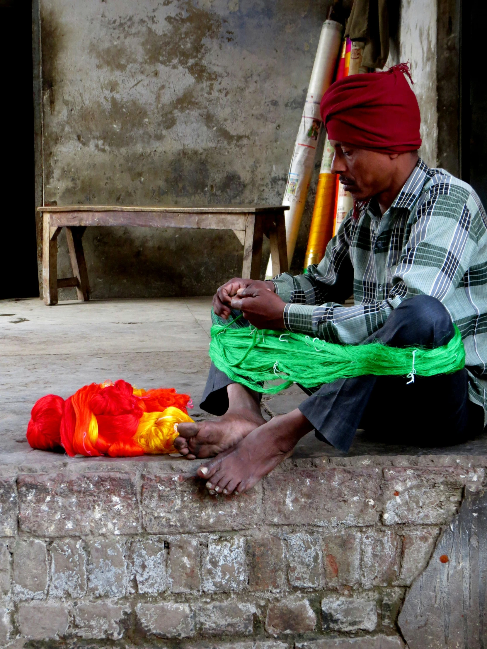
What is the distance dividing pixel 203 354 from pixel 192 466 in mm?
1677

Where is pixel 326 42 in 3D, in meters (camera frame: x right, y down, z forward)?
(0.71, -2.43, 5.68)

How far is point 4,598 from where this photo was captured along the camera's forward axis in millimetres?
1690

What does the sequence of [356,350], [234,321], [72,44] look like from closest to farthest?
[356,350] → [234,321] → [72,44]

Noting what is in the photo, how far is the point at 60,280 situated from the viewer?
19.0ft

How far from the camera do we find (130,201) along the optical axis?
6.11 meters

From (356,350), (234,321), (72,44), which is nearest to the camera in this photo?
(356,350)

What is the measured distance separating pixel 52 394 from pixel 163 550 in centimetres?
82

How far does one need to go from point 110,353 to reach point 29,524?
1.76 m

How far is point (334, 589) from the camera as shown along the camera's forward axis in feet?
5.78

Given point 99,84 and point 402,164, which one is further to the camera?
point 99,84

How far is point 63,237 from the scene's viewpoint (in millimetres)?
6090

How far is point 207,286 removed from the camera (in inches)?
250

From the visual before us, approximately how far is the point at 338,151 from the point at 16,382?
5.57 feet

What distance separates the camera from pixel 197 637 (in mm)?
1750

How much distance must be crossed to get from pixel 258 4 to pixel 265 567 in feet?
18.0

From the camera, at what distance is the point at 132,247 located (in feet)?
20.3

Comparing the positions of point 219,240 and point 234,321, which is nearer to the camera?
point 234,321

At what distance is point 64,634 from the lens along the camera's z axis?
1.72 m

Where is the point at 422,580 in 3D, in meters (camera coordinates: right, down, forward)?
(0.48, 0.68, 1.76)

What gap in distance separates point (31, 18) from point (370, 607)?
6421 millimetres

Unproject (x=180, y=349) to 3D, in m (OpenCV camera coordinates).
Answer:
(-0.33, 0.13, 3.53)

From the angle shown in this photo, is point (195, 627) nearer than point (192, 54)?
Yes
